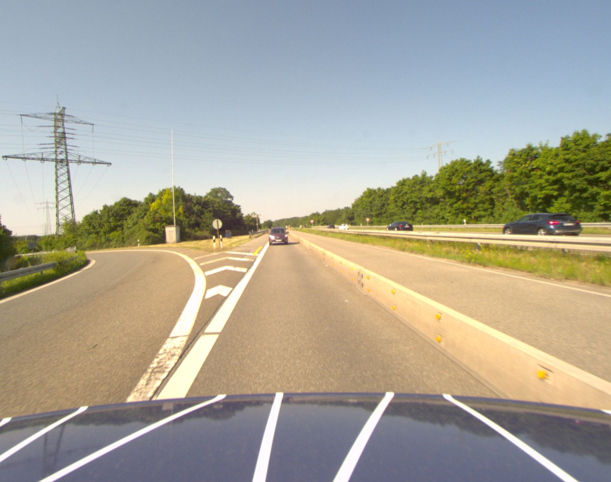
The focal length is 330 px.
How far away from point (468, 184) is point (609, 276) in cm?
4202

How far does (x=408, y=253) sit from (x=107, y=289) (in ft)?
42.9

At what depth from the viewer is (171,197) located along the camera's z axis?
65502 mm

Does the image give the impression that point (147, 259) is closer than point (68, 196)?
Yes

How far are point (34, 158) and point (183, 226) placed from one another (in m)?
37.3

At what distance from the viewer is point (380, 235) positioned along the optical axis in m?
26.5

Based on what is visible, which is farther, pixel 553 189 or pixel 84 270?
pixel 553 189

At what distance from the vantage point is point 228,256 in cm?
1888

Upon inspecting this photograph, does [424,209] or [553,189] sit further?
[424,209]

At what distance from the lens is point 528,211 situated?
36055 mm

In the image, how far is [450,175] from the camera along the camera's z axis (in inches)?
1841

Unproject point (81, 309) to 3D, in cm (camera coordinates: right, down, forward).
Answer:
(-544, 165, 753)

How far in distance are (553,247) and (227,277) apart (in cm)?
974

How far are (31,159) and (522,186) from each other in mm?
87472

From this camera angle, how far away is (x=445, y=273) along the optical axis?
10.3m

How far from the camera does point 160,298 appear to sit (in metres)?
8.10

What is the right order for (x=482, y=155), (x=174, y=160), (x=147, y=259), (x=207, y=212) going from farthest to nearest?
(x=207, y=212) > (x=174, y=160) > (x=482, y=155) > (x=147, y=259)

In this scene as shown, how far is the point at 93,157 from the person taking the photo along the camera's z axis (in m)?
73.3

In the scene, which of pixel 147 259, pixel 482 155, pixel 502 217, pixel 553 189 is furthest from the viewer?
pixel 482 155

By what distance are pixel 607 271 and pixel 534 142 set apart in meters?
33.6

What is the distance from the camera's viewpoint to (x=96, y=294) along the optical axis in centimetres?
949

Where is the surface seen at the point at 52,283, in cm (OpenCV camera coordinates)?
(-1124, 186, 1359)

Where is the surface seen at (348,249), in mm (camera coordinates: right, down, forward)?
(2501, 485, 20138)
